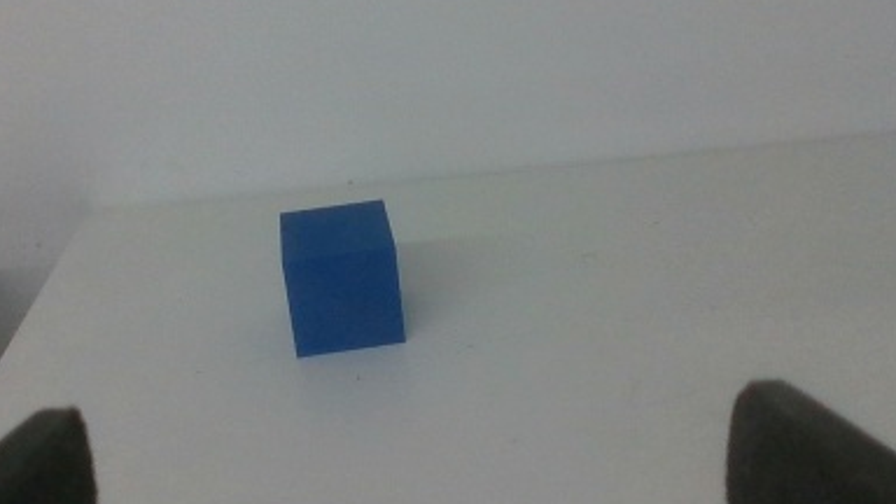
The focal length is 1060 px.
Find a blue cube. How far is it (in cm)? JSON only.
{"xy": [339, 236], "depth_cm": 48.7}
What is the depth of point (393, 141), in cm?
65.8
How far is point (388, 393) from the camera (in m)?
0.46
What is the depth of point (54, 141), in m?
0.66
